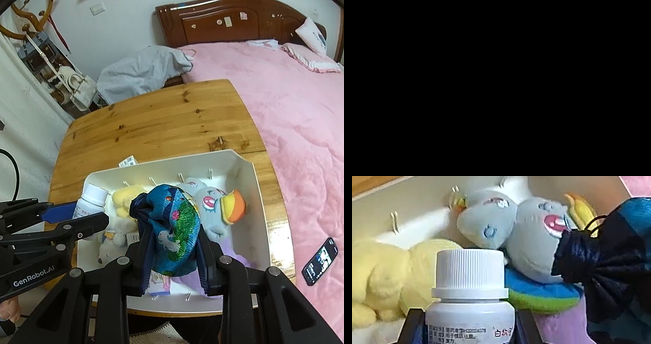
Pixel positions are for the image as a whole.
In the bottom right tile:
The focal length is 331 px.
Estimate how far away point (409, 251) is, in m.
0.25
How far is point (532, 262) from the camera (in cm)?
25.7
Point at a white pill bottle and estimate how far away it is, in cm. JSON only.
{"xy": [471, 332], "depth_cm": 10.1}
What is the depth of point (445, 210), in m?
0.30
